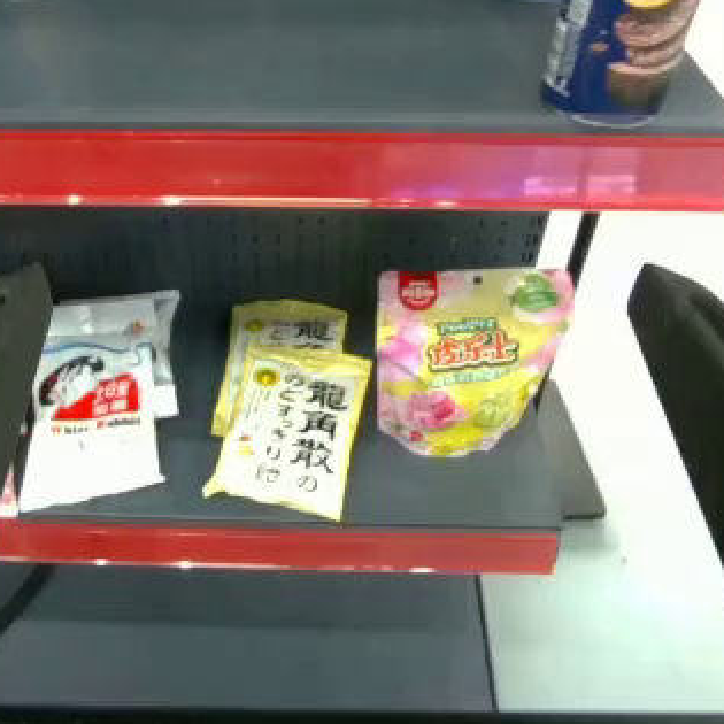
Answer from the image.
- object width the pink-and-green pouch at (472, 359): 164 millimeters
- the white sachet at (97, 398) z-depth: 752 millimeters
